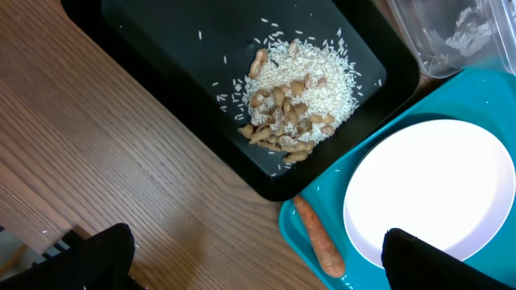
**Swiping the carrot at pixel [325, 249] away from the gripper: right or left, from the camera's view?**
right

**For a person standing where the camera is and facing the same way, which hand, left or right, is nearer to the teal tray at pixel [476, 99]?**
right

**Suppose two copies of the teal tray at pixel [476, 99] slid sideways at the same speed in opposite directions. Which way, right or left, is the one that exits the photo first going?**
right

